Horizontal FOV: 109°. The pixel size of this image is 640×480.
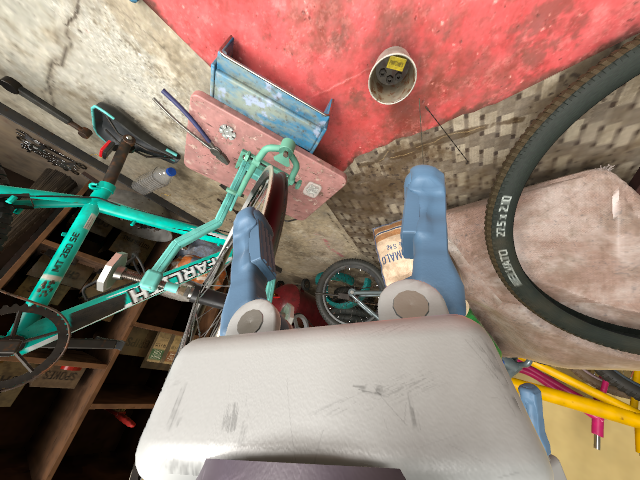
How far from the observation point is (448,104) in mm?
522

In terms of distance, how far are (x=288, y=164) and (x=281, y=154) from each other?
2.0 centimetres

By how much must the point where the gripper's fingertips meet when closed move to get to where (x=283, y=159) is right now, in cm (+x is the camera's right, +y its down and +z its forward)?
(-6.9, -12.0, 27.3)

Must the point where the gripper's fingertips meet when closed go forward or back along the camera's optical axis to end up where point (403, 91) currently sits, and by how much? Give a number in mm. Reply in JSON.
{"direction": "forward", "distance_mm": 357}

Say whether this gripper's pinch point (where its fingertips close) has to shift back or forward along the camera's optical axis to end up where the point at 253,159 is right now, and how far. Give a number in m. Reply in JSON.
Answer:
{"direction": "forward", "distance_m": 0.295}

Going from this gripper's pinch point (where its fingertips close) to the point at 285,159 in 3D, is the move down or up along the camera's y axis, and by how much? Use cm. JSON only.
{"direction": "up", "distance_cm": 12.1}

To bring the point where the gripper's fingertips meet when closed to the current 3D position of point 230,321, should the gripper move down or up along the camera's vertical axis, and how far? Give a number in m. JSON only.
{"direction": "down", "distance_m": 0.047}

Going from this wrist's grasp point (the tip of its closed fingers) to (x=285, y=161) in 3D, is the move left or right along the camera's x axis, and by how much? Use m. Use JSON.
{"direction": "left", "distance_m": 0.066}

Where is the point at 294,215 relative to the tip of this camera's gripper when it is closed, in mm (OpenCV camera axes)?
(-99, -70, 707)

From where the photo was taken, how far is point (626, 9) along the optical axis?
36.0 cm

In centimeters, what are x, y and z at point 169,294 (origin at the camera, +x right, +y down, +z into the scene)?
(-75.1, 27.2, 113.4)

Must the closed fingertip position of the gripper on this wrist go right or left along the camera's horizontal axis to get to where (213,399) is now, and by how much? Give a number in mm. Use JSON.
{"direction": "left", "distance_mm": 28}

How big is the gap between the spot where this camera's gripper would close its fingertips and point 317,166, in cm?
51.6

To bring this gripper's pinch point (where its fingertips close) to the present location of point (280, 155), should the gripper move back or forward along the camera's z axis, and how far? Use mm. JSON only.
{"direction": "forward", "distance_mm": 269}

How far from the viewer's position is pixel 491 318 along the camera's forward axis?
80.2 cm

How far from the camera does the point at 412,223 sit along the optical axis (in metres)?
0.084

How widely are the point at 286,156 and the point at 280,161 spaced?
0.015 m

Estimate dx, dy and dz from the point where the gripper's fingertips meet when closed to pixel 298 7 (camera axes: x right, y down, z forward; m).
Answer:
(-0.046, -0.413, 0.301)

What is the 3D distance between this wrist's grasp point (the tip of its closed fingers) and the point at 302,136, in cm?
49.9

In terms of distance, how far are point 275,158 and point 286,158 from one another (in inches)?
0.74
